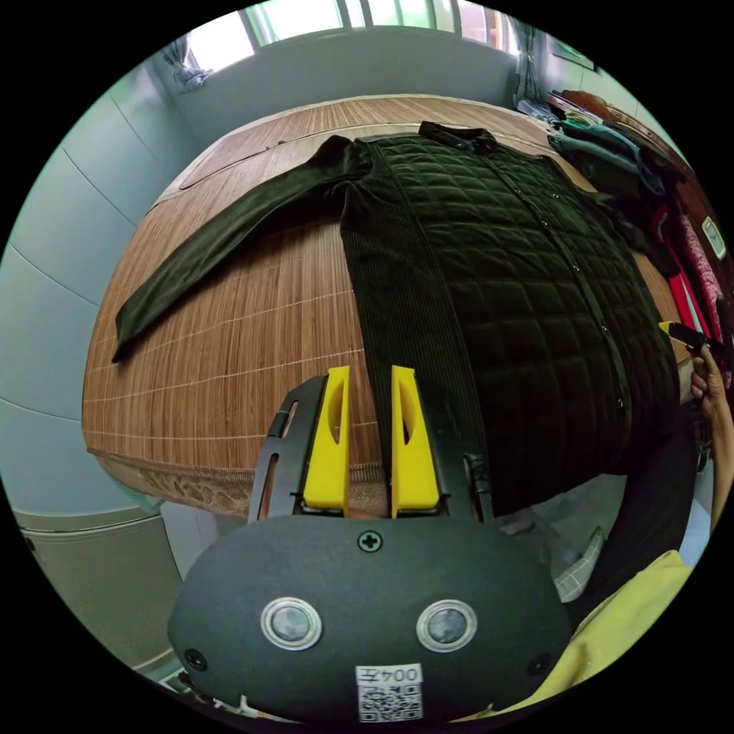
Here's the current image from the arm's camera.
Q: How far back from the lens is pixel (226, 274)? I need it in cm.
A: It's about 23.8 centimetres away.
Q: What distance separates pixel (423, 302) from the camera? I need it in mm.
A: Maybe 185 millimetres.
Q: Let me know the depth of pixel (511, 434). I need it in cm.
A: 15.4 centimetres from the camera.
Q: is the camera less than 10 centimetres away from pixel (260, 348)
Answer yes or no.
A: no
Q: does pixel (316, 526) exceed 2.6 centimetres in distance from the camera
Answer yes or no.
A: yes
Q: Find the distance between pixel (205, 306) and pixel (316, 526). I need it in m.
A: Looks like 0.304 metres.
